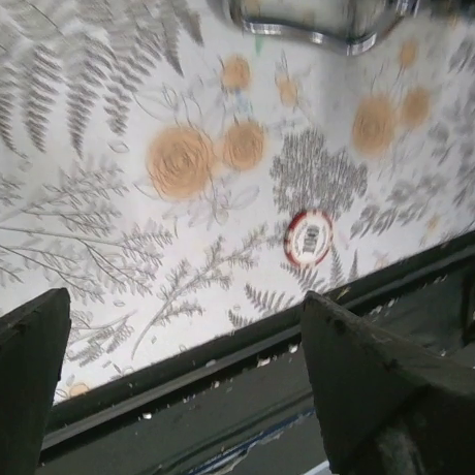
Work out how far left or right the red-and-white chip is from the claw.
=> right 8.3 centimetres
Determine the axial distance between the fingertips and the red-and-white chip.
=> 11.5 centimetres
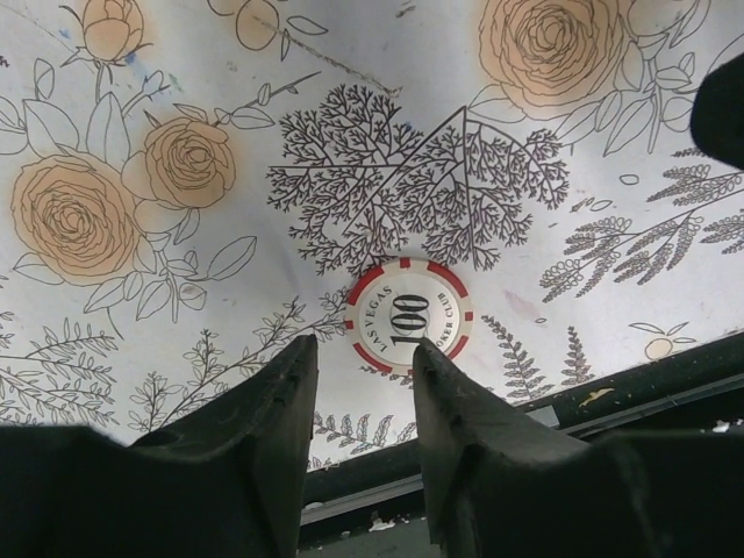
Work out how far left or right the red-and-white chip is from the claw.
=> right 1.5 centimetres
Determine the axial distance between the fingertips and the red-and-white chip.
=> 1.6 centimetres
